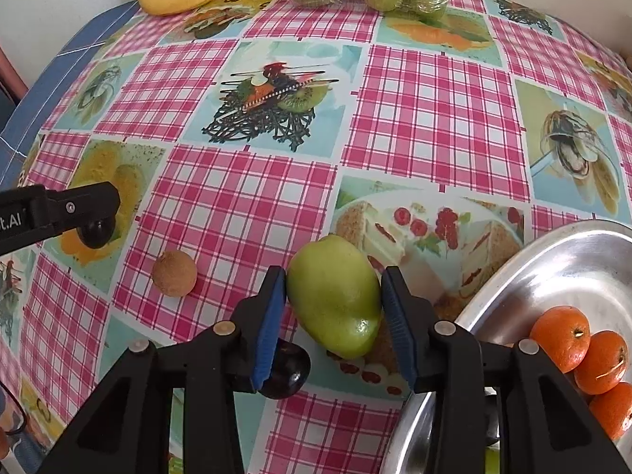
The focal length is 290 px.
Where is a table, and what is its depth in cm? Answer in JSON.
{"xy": [432, 122], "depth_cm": 17.9}
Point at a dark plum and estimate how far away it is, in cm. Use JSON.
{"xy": [286, 371], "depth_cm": 10.5}
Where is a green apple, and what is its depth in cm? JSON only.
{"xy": [338, 306], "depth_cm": 10.6}
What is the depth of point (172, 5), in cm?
28.0
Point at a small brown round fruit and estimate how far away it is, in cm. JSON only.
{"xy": [174, 273], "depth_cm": 12.7}
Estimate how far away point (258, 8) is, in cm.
26.7
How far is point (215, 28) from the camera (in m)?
0.252
